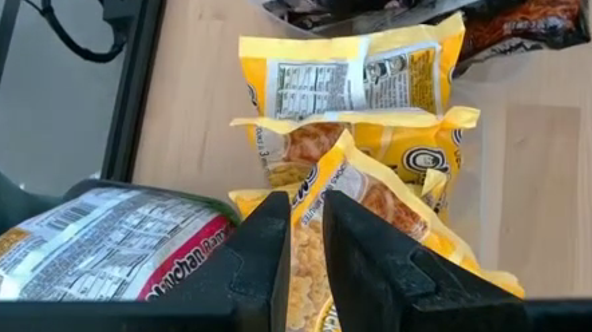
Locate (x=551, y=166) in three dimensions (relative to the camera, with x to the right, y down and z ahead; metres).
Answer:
(0.179, 0.000, 0.315)

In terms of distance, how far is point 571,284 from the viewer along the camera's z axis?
305 millimetres

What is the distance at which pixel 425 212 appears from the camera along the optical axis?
0.710 feet

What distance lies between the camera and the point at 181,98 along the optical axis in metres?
0.38

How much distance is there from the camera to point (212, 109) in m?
0.37

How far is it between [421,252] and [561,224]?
286 mm

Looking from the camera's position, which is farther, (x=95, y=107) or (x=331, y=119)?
(x=95, y=107)

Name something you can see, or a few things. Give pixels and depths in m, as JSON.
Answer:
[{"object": "pink-edged packet", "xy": [93, 251], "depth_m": 0.216}]

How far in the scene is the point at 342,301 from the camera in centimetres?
9.2

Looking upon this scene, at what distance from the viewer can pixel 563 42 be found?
217 mm

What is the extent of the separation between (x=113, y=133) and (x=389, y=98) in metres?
0.25

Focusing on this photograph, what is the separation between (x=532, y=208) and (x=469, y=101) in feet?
0.29

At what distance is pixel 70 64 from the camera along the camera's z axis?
1.40m

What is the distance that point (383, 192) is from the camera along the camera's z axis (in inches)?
8.38

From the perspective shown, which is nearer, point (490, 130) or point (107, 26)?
point (490, 130)

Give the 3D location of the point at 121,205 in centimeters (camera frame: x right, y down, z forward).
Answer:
(-10.7, 2.4, 26.0)

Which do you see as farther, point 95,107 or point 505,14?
point 95,107

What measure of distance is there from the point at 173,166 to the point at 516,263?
0.901ft
